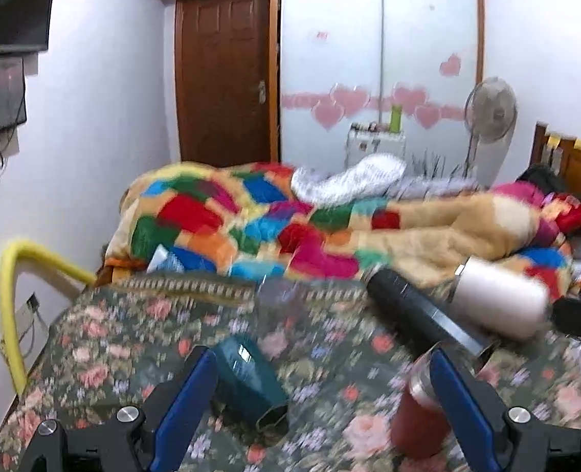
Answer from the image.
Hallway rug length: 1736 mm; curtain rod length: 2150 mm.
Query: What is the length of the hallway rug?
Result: The hallway rug is 1736 mm long.
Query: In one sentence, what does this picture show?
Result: A gripper reaches over a dark floral cloth with several cups and bottle-like containers on it, in a room with a colourful bundled cover, a brown door and a fan in the background.
Query: Give an estimate of the distance between the red steel-rimmed cup at (418, 413) and the patchwork quilt at (242, 218). Tell me briefly.
Result: It's about 0.788 meters.
Query: 0.7 meters — is the patchwork quilt at (242, 218) closer than that to the camera?
Result: No.
Query: Is the white bottle at (503, 300) at a shallower depth than the red steel-rimmed cup at (418, 413)?
Result: No.
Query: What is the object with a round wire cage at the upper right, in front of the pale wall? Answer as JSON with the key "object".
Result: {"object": "fan"}
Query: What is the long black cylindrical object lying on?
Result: A dark floral cloth
